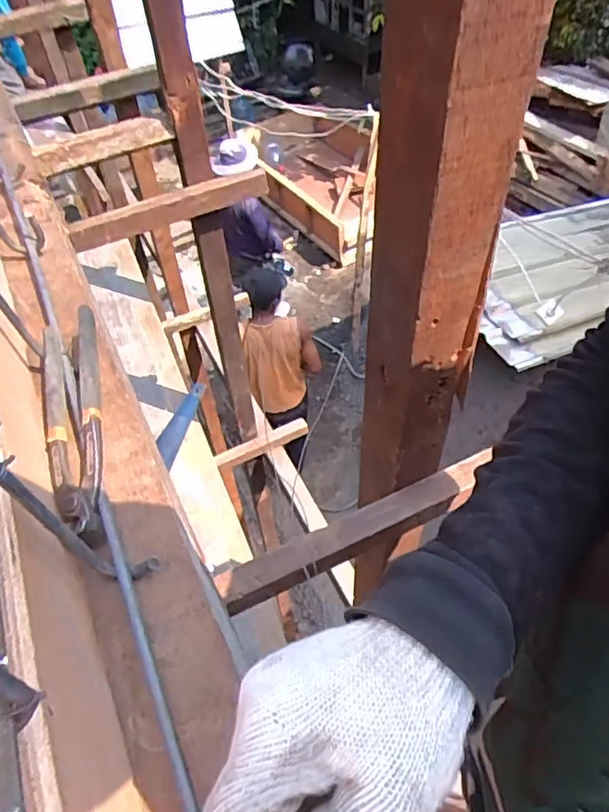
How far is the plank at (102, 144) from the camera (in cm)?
90.4
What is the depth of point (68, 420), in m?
0.448
